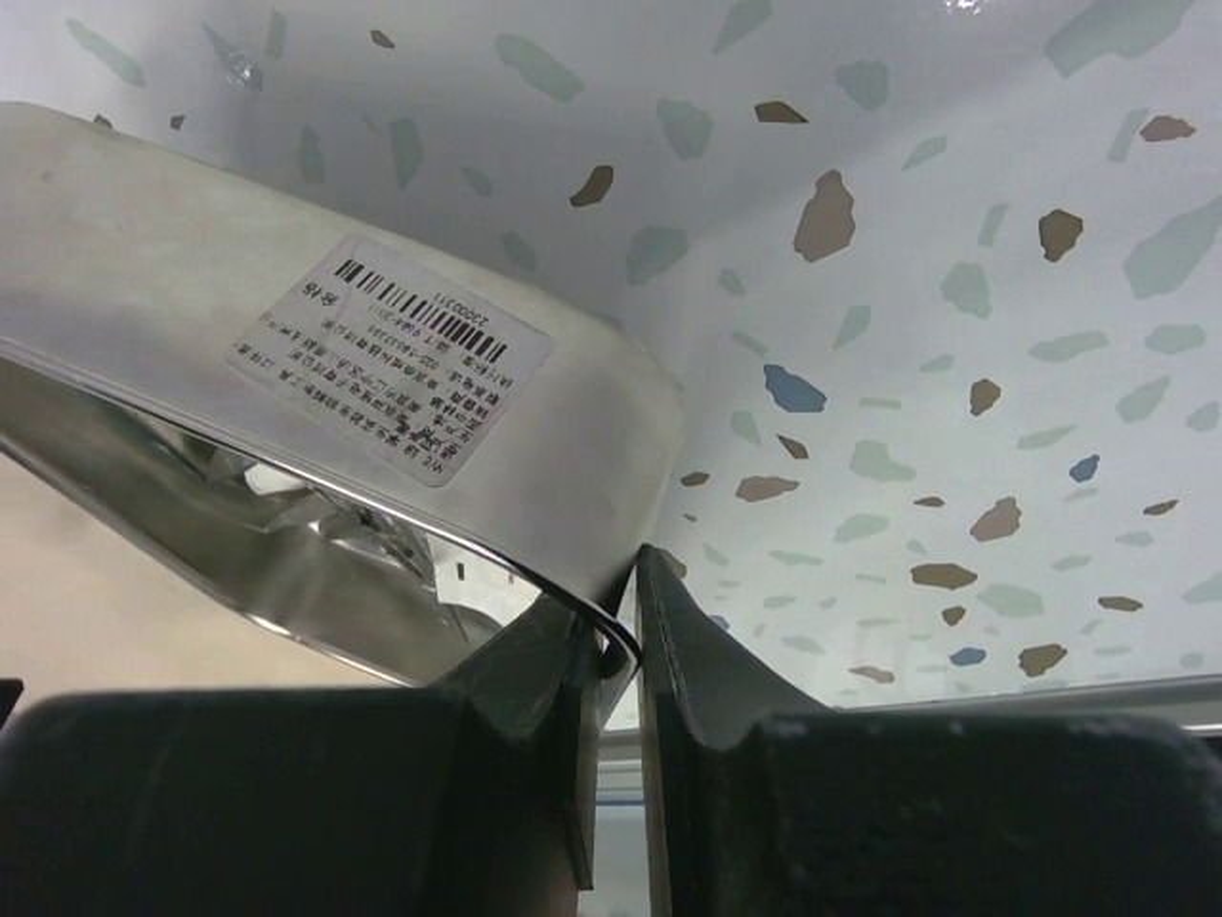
The estimated width of the barcode sticker @ (392, 354) is 4.4 cm.
